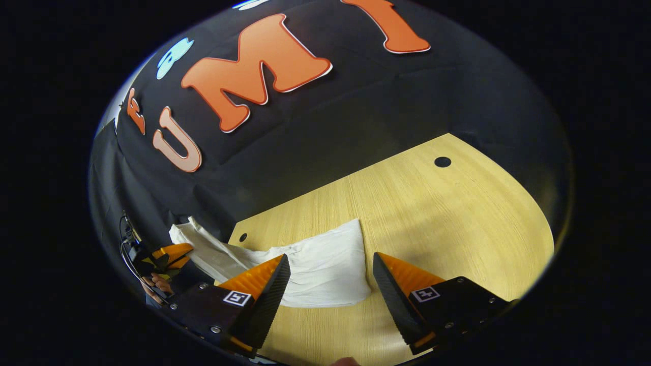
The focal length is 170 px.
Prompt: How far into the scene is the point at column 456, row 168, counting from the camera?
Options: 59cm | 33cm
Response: 33cm

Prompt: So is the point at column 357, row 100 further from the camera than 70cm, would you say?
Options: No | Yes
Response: No

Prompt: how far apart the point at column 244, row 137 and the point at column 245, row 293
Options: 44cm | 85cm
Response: 44cm

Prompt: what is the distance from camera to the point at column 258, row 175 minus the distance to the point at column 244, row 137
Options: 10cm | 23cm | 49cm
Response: 10cm

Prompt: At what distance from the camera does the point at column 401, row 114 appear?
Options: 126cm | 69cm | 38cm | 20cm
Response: 38cm

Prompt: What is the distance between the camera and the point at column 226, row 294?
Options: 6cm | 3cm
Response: 6cm

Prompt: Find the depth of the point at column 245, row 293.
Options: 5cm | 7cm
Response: 7cm

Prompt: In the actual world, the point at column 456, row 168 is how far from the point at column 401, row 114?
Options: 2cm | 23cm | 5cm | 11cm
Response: 23cm

